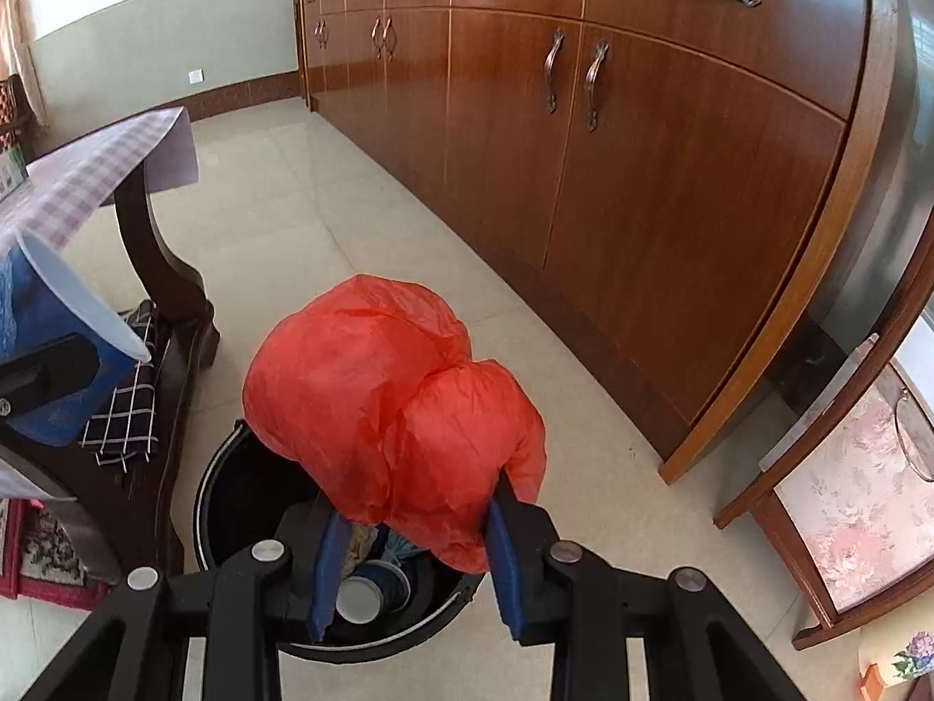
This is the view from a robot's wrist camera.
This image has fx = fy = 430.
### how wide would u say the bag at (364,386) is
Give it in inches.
My estimate is 2.8in.

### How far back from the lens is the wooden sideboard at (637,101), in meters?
Depth: 0.410m.

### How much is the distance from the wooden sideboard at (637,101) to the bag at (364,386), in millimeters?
I'd say 545mm.

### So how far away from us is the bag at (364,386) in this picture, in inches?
About 3.7in from the camera.

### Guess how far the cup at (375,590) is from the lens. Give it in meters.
Depth: 0.395m.

